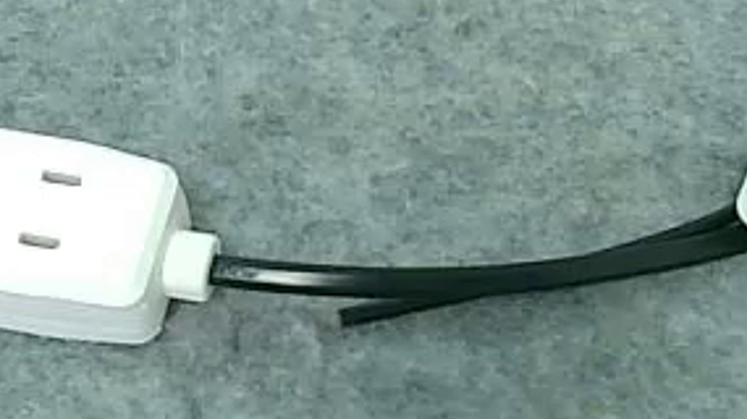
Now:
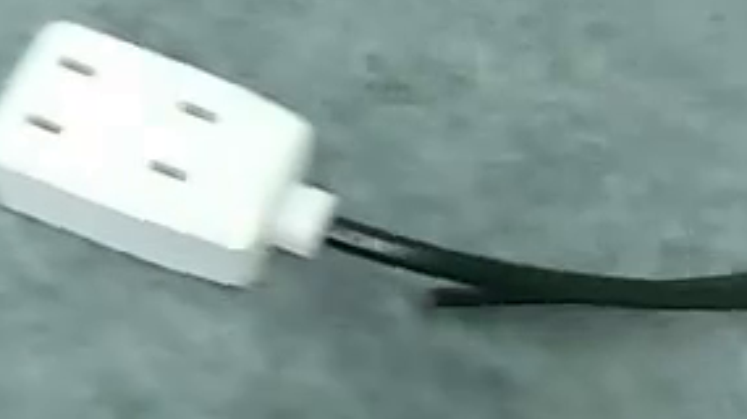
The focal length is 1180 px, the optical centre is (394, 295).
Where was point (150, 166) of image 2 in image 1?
[22, 240]
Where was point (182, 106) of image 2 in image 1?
[43, 175]
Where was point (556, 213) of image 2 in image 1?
[457, 212]
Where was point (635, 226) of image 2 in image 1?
[538, 209]
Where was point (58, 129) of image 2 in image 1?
out of view
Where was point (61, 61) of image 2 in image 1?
out of view
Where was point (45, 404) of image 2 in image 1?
out of view
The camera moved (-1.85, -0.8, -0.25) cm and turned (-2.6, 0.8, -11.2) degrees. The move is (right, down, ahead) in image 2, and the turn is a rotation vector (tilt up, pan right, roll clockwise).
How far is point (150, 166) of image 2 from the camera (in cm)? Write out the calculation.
Same point in image 1: (22, 240)
Lens distortion: small
Without the rotation = (22, 240) rotated by (2.6, -0.8, 11.2) degrees = (25, 113)
Shift in x = 25 − 150 = -125 px
Pixels from centre = 25 − 394 = -369 px
Depth = (focal length × move right − pixels from centre × move ahead) / shift = (1180 × (-1.85) − (-369) × (-0.25)) / (-125) = (-2183 − 92.25) / (-125) = -2275.25 / (-125) = 18.2 cm
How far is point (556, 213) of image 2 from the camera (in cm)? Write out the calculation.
Same point in image 1: (457, 212)
Lens distortion: small
Without the rotation = (457, 212) rotated by (2.6, -0.8, 11.2) degrees = (461, 171)
Shift in x = 461 − 556 = -95 px
Pixels from centre = 461 − 394 = 67 px
Depth = (focal length × move right − pixels from centre × move ahead) / shift = (1180 × (-1.85) − 67 × (-0.25)) / (-95) = (-2183 − (-16.75)) / (-95) = -2166.25 / (-95) = 22.8 cm
